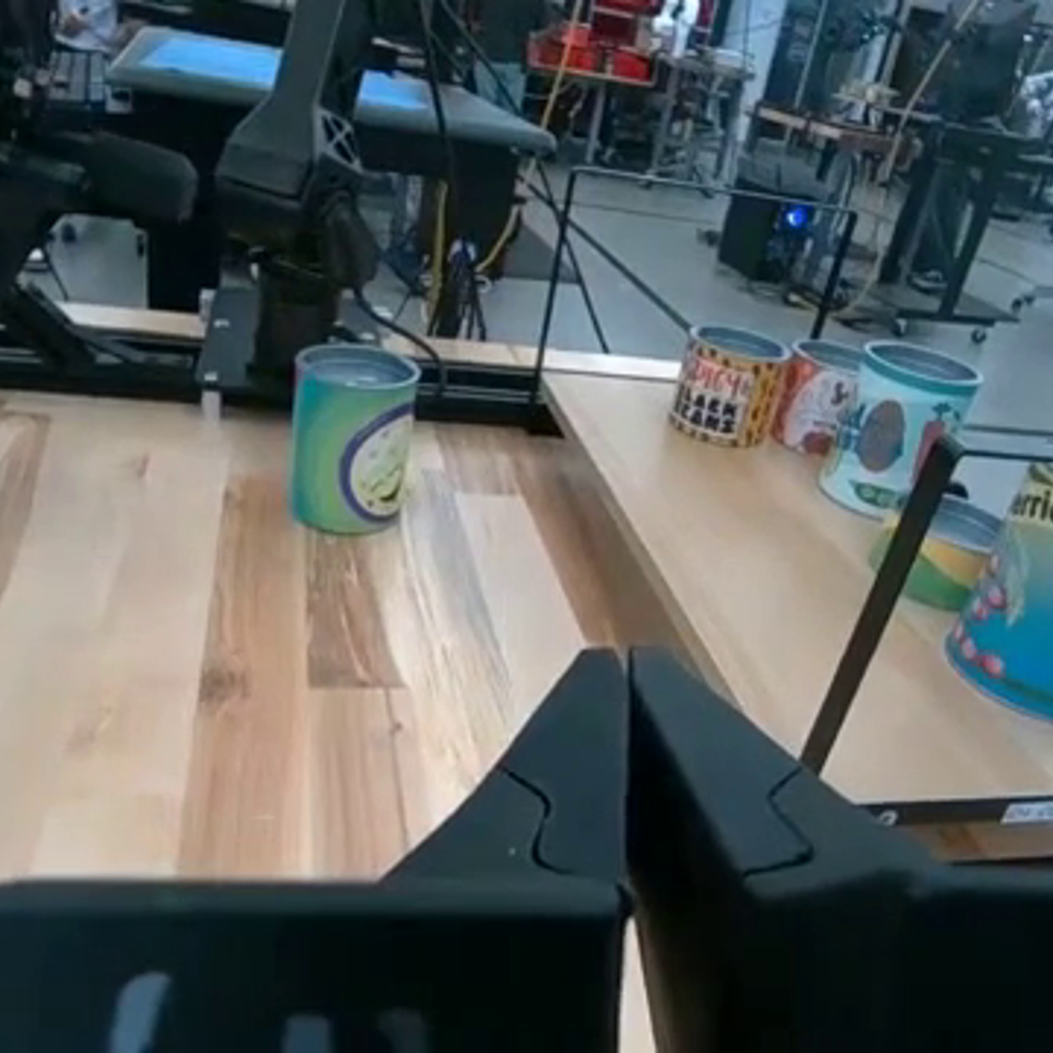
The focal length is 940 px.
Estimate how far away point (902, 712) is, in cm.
37.8
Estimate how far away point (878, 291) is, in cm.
456.9
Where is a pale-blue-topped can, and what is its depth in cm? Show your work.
Pixel: (355, 381)
Edge pixels: (347, 534), (359, 347)
Span in the image = √((359 - 347)² + (534 - 347)²) = 187 px
Physical span ≈ 10.2 cm
Distance = focal length × physical span / span in the image = 940 × 10.2 / 187 = 51.3 cm
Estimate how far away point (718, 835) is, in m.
0.064
